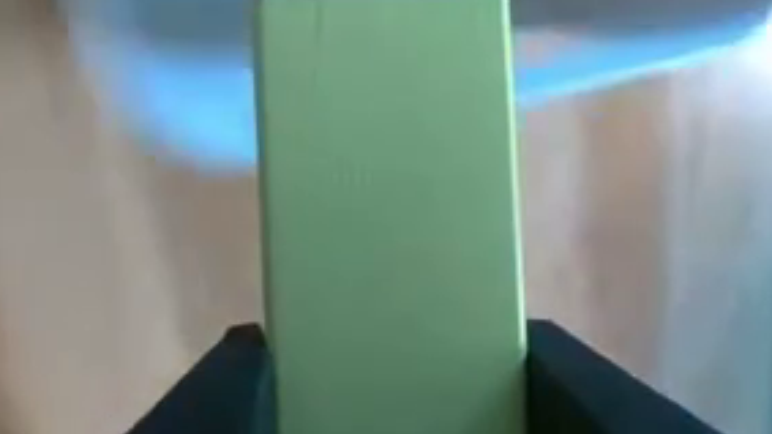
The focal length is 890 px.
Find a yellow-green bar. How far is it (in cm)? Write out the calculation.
Pixel: (386, 116)
Endpoints: (266, 261), (519, 251)
Apparent size = sqrt((519 - 266)^2 + (261 - 251)^2) = 253 px
Real size: about 2.6 cm
Distance from the camera = focal length * real size / apparent size = 890 * 2.6 / 253 = 9.1 cm
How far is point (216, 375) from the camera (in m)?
0.090
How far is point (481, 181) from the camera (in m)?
0.091
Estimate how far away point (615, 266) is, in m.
0.294
